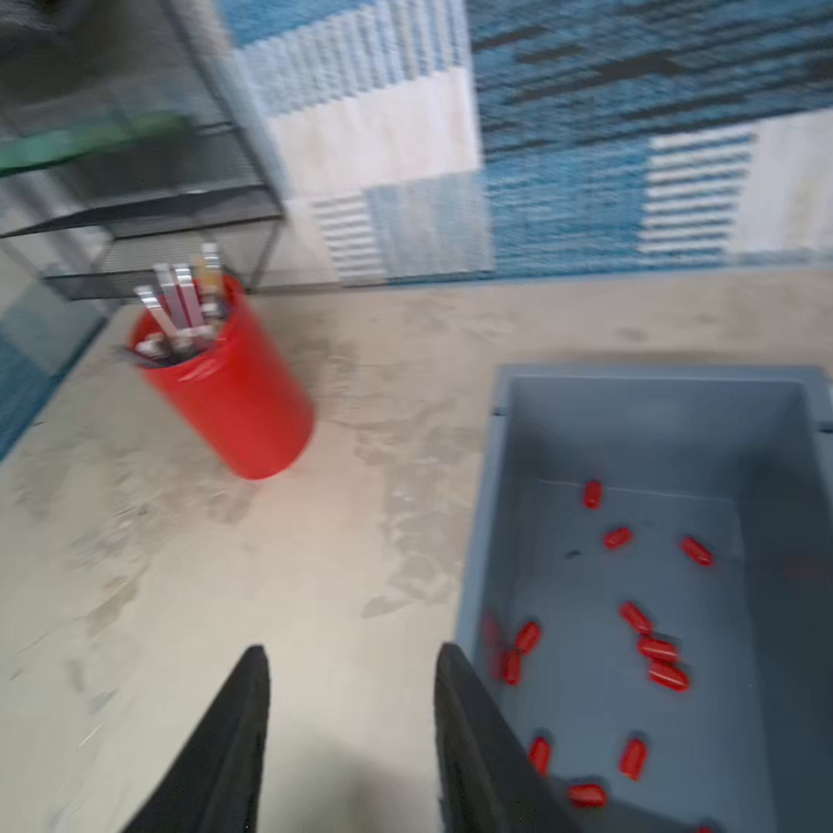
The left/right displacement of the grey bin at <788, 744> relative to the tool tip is 205 mm right.
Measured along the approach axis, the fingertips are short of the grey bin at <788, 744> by 72 mm.
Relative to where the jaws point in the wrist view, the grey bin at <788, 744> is 142 mm down.
